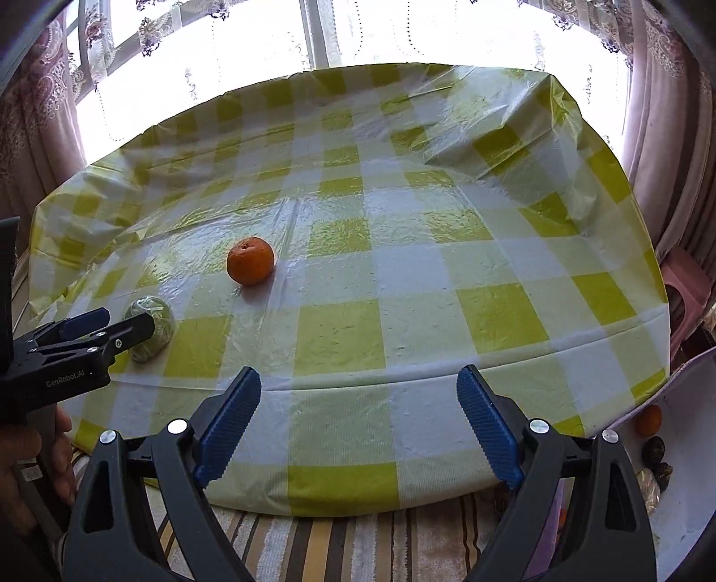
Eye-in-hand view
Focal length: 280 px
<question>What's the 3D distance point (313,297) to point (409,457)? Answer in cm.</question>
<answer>13.0</answer>
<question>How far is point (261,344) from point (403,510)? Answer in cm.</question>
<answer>14.1</answer>
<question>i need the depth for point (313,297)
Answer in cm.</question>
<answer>20.4</answer>
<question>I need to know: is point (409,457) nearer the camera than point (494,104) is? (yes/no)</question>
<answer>yes</answer>
